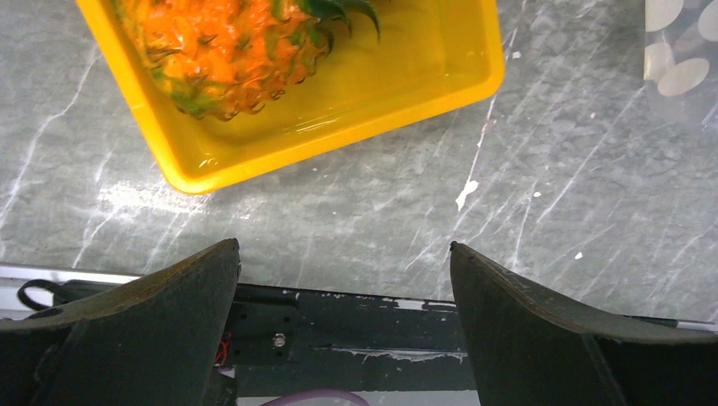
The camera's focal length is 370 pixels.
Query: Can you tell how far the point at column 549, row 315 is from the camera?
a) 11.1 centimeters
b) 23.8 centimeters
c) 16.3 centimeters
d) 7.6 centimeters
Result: d)
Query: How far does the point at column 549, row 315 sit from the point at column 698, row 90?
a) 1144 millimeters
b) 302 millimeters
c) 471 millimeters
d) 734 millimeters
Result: c)
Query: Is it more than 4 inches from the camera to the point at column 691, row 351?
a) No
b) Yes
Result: a)
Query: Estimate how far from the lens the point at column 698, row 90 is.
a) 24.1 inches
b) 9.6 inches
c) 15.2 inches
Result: c)
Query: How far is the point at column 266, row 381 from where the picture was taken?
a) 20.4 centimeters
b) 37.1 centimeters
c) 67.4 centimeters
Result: b)
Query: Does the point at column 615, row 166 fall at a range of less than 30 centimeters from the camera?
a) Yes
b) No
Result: b)
